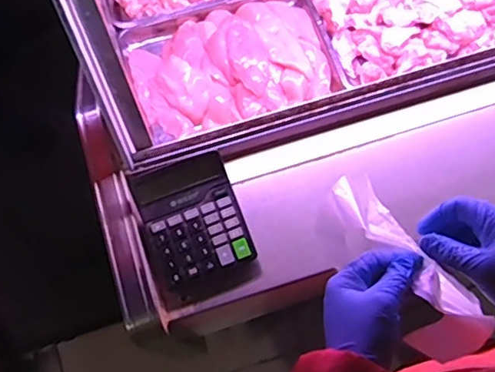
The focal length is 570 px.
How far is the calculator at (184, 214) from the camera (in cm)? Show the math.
Opposite edges: (143, 173), (187, 292)
True size ~ 15.8 cm
Size in pixels = sqrt((187 - 143)**2 + (292 - 173)**2) = 127 px
Depth = focal length * true size / size in pixels = 570 * 15.8 / 127 = 70.9 cm
